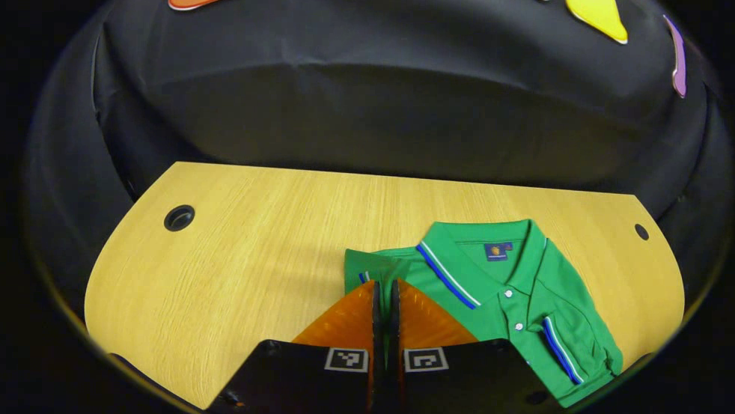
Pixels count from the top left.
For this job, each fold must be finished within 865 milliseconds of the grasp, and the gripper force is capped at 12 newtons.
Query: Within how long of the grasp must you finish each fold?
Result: 865 milliseconds.
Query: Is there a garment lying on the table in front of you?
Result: Yes, there is.
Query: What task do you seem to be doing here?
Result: Folding a polo shirt.
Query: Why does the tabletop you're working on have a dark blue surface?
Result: The tabletop isn't dark blue; it has a light wood-grain surface.
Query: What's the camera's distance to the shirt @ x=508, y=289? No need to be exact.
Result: 198 millimeters
